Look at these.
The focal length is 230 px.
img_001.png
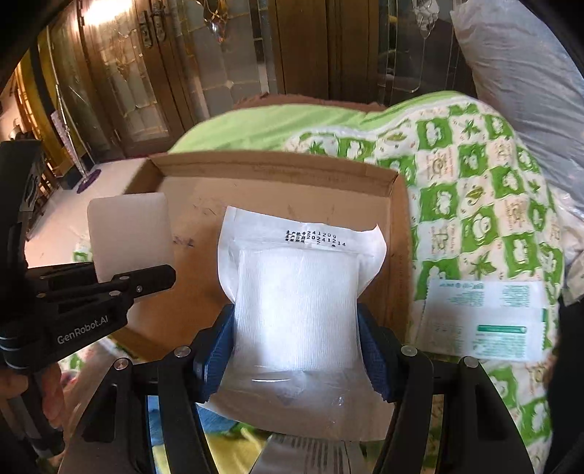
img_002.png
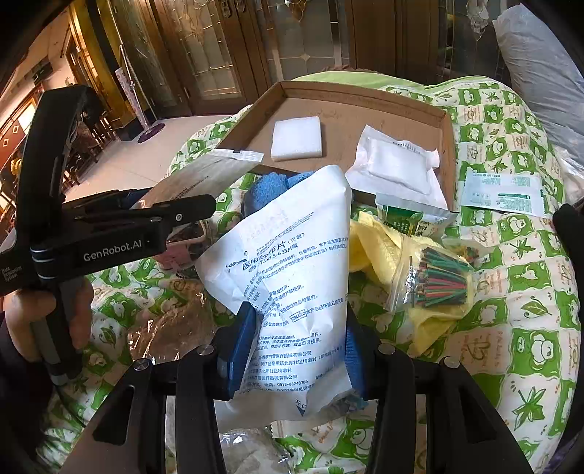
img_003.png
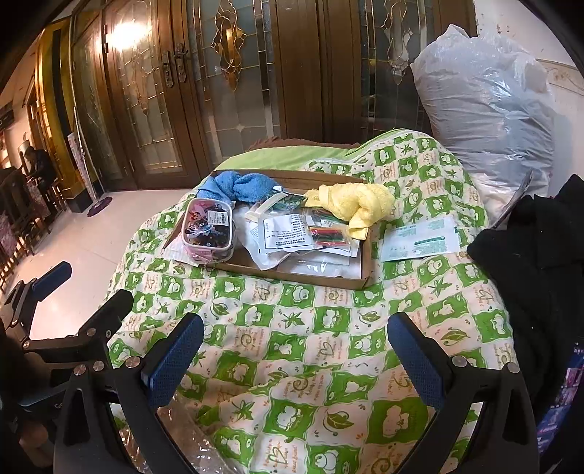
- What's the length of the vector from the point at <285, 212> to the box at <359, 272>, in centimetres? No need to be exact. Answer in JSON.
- {"estimate_cm": 15}
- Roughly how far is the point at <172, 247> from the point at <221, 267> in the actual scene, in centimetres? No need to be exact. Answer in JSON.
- {"estimate_cm": 9}
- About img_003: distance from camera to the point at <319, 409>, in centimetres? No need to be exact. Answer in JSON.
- {"estimate_cm": 16}
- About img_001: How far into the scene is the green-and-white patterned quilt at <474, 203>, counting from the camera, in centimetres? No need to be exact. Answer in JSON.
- {"estimate_cm": 17}
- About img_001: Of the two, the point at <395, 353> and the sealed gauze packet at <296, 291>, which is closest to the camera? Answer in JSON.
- {"estimate": "point at <395, 353>"}
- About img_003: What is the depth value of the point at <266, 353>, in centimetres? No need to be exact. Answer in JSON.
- {"estimate_cm": 24}
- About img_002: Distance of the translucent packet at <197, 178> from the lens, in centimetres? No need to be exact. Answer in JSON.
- {"estimate_cm": 17}
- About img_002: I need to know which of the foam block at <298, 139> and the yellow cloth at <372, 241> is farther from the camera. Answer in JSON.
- {"estimate": "foam block"}
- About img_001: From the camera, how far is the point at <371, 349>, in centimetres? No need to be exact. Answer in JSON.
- {"estimate_cm": 8}
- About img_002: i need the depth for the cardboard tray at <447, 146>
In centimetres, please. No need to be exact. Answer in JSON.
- {"estimate_cm": 23}
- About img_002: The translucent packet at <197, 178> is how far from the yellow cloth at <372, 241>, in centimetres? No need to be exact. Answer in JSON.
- {"estimate_cm": 15}
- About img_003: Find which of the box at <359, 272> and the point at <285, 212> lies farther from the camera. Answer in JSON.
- {"estimate": "point at <285, 212>"}
